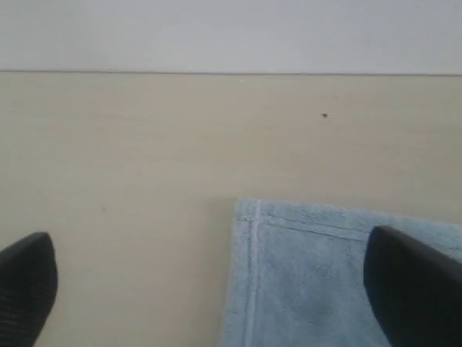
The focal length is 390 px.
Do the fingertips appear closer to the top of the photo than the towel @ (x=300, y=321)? Yes
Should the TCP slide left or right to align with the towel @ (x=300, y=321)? Right
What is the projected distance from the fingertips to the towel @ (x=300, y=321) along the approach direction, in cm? 12.2 cm
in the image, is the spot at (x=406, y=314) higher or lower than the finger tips Lower
